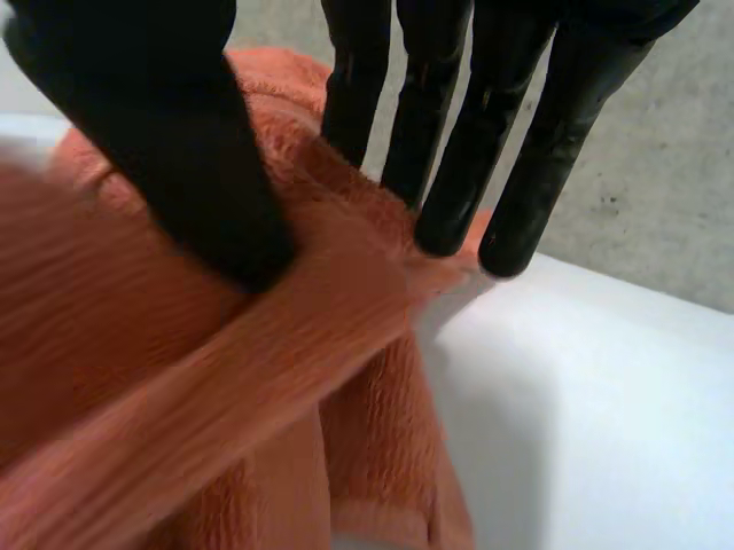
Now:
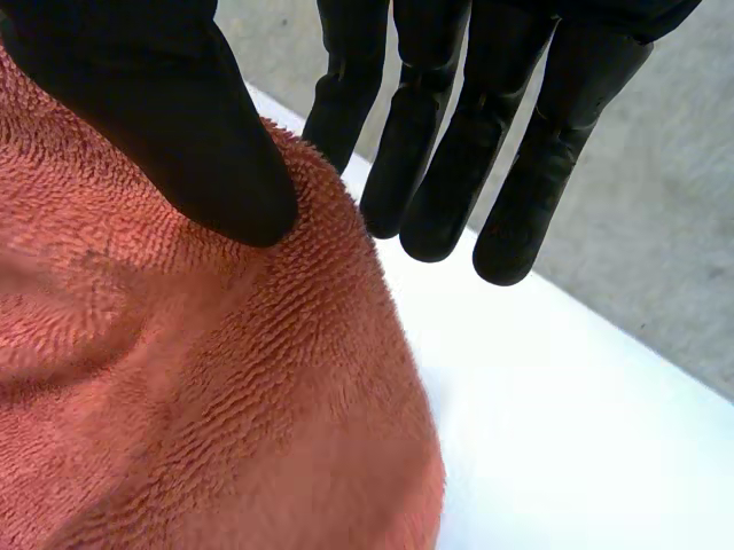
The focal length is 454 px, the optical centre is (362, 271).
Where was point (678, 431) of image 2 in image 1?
out of view
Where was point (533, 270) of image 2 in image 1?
[636, 284]
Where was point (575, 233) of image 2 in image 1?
[674, 230]
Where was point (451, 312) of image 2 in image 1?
[579, 344]
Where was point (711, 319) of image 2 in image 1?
out of view
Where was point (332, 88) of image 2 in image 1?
moved
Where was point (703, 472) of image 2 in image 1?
out of view
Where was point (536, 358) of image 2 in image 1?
[703, 378]
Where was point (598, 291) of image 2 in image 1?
[724, 289]
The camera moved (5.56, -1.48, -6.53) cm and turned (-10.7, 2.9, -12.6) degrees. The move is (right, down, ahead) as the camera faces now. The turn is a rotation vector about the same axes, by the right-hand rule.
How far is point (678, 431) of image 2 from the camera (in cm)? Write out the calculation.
Match in image 1: out of view, so can't triangulate
Depth ≈ 41.4 cm
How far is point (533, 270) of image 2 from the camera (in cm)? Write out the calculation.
Match in image 1: (636, 284)
Lens distortion: small
Corrected for the turn = (636, 284) rotated by (10.7, -2.9, 12.6) degrees = (606, 256)
Shift in x = 606 - 533 = 73 px
Pixels from centre = 606 - 362 = 244 px
Depth = (focal length × move right - pixels from centre × move ahead) / shift = (454 × 5.56 - 244 × (-6.53)) / 73 = (2524.24 - (-1593.32)) / 73 = 4117.56 / 73 = 56.4 cm
